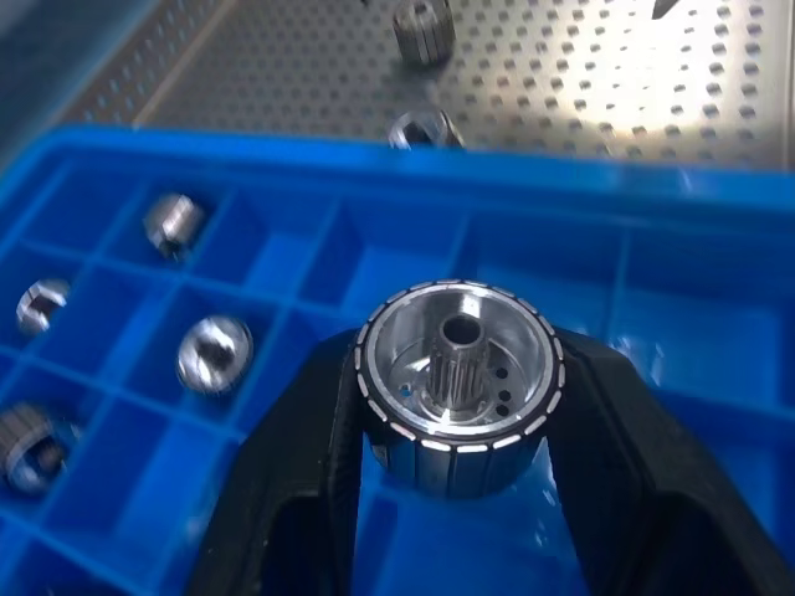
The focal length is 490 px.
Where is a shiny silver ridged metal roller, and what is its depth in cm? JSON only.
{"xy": [460, 363], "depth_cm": 8.0}
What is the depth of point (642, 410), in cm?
6.7
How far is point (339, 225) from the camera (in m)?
0.20
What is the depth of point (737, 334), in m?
0.17
